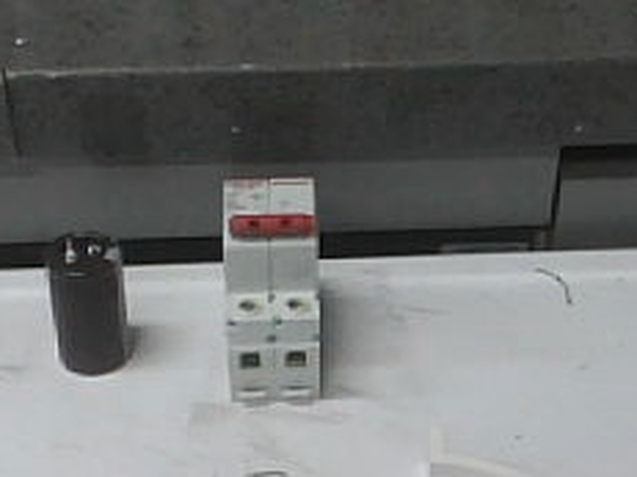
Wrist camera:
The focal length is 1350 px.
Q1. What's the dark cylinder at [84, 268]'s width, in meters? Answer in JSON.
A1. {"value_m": 0.026}

